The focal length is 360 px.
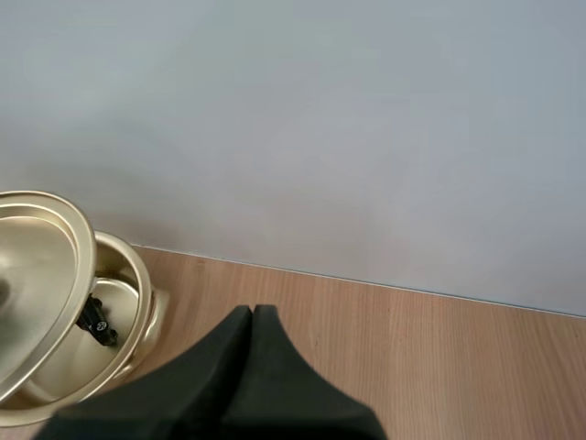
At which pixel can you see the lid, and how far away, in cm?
(37,276), 23.1 cm

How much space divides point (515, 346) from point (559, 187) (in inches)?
8.09

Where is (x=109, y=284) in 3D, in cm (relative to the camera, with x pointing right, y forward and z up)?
(-19.5, 36.9, -6.4)

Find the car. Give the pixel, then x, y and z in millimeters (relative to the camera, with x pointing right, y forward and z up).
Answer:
[96,321], at (-181, 321, -89)

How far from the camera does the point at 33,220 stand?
253 mm

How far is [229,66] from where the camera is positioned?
19.2 cm

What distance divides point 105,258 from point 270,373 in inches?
13.16

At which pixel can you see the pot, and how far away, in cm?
[111, 340], 33.0 cm

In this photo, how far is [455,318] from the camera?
0.37 metres

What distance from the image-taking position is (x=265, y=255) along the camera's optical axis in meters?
0.38

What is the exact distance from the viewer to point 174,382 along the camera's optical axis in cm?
6.3

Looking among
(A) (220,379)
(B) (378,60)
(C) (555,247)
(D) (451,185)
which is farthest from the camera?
(C) (555,247)

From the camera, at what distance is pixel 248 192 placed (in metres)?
0.29

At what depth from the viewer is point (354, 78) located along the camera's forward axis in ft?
0.61

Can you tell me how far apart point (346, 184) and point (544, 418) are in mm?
289

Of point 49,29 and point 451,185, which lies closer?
point 49,29

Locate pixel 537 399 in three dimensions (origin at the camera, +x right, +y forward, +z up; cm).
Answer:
(22.9, 33.2, -16.6)

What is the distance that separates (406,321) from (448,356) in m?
0.05

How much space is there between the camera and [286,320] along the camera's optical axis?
0.37 m

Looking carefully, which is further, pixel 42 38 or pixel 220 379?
pixel 42 38
